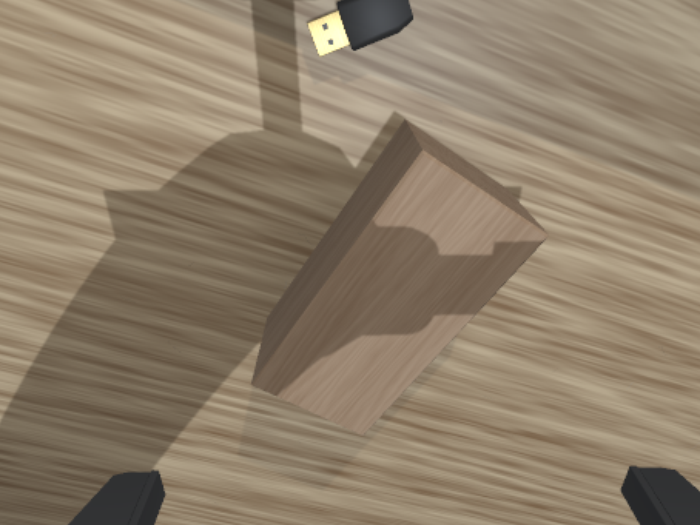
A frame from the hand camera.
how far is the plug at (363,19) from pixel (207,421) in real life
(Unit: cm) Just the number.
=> 21.8
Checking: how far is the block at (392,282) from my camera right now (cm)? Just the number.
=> 16.7
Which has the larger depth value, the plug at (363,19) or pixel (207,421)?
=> pixel (207,421)
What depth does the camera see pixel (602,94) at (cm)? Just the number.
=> 18.4
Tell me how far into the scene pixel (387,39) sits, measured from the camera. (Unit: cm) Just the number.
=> 17.3
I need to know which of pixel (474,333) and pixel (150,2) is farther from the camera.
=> pixel (474,333)
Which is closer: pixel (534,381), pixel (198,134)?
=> pixel (198,134)
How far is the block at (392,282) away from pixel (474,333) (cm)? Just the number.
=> 9.1
